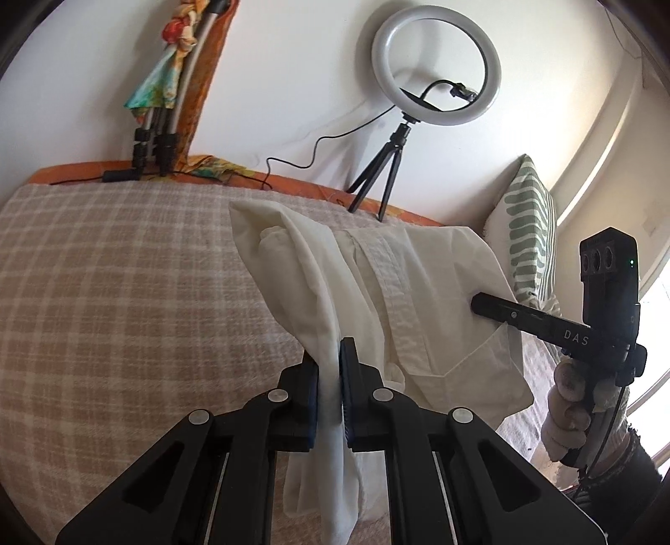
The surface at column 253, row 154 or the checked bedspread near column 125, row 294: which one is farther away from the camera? The surface at column 253, row 154
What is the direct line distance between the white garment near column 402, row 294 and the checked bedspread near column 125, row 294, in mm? Approximately 241 mm
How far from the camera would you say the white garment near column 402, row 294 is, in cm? Approximately 17.5 cm
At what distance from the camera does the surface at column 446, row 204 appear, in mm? Approximately 728 mm
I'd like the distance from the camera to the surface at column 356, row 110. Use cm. Approximately 41.8 cm
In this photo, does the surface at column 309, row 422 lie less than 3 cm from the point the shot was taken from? No
